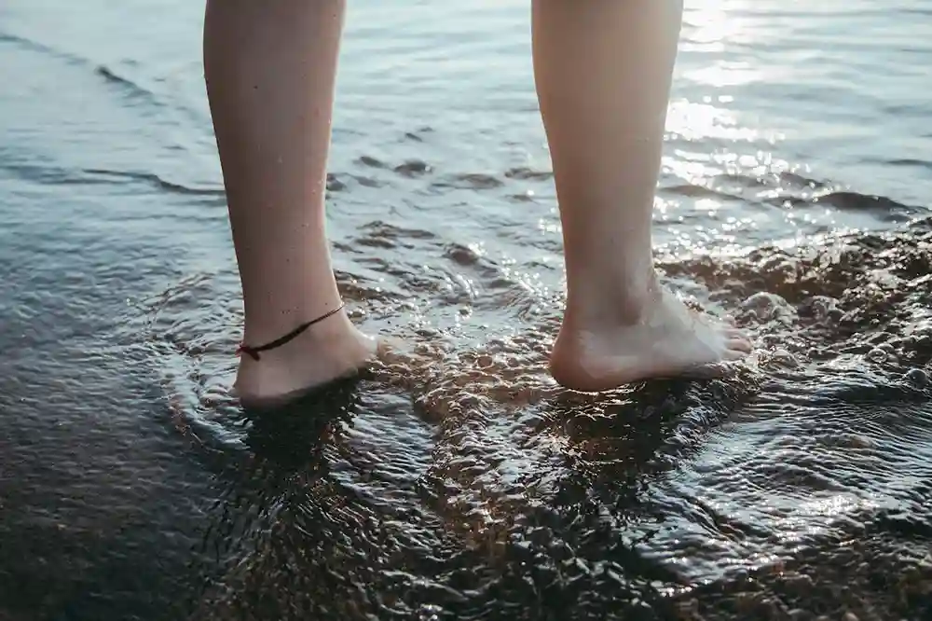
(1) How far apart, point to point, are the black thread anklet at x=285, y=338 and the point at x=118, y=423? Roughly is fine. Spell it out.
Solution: Fourteen centimetres
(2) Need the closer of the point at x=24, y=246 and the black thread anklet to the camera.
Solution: The black thread anklet
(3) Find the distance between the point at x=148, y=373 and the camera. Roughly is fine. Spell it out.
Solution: One hundred twenty-five centimetres
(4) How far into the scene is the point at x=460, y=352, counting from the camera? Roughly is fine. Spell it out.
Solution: One hundred twenty-six centimetres
